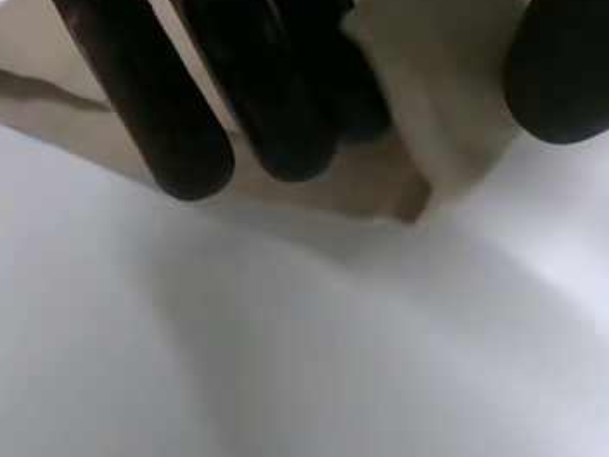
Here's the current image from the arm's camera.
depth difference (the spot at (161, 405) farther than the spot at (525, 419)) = 2.6 centimeters.
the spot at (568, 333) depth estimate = 16.8 centimeters.
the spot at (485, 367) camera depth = 17.0 centimeters.
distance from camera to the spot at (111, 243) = 21.4 centimeters.
